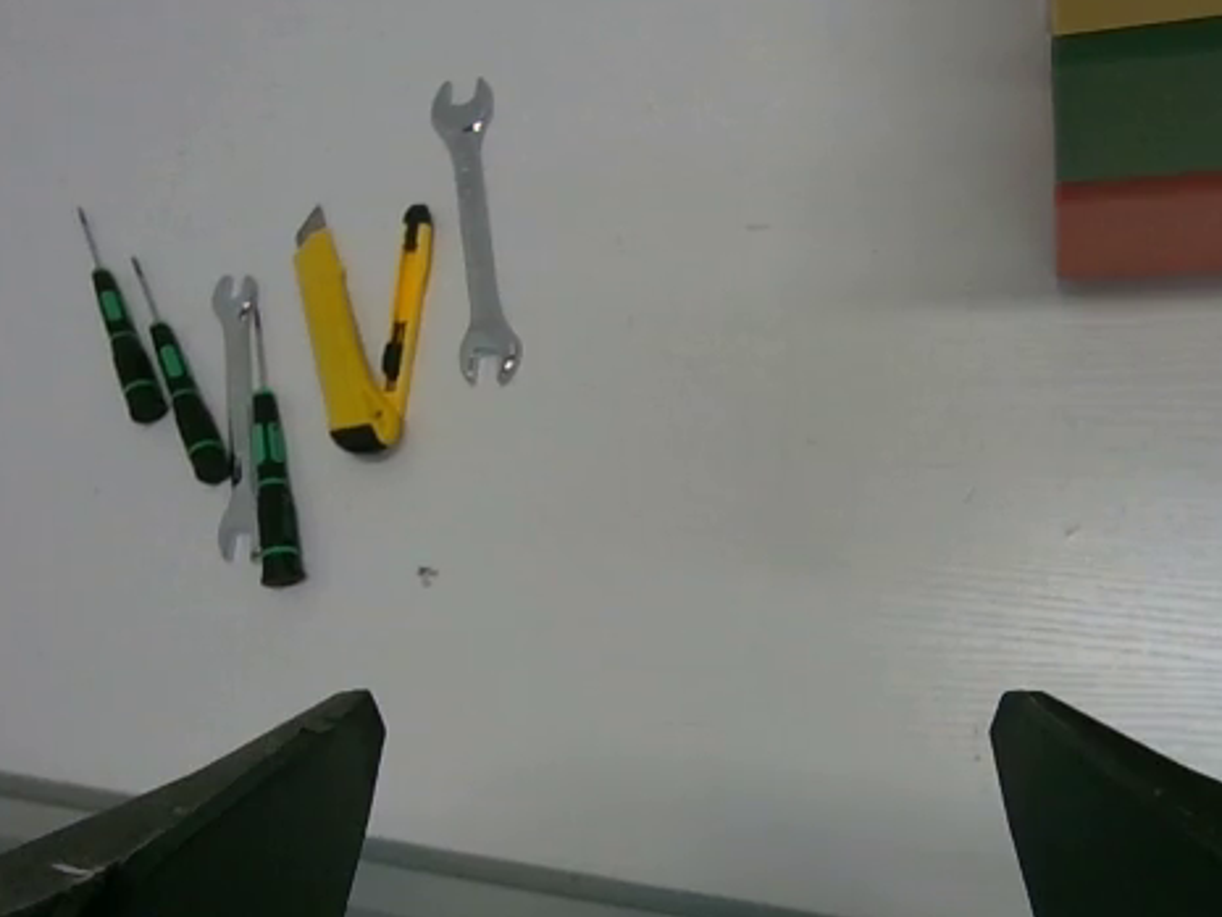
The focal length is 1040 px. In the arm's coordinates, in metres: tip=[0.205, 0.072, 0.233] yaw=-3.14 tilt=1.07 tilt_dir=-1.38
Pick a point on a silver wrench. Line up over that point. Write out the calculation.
Silver wrench: at (463, 122)
Spot straight below the gripper: (914, 737)
Gap right in the picture ≈ -0.196 m
Gap up in the picture ≈ 0.290 m
Picture right, in the arm's axes = (cos(yaw), sin(yaw)) = (cos(-3.14), sin(-3.14)) = (-1.000, -0.002)
Picture up, in the arm's axes = (-sin(yaw), cos(yaw)) = (0.002, -1.000)
Move = gap right × picture right + gap up × picture up = -0.196 × (-1.000, -0.002) + 0.290 × (0.002, -1.000) = (0.197, -0.290) m
Target = tip + move = (0.205, 0.072) + (0.197, -0.290) = (0.402, -0.218) m
Length of the move = √(0.197² + (-0.290)²) = 0.351 m
Lined up before moving (within 0.02 m)? 0.351 ≥ 0.02, so no
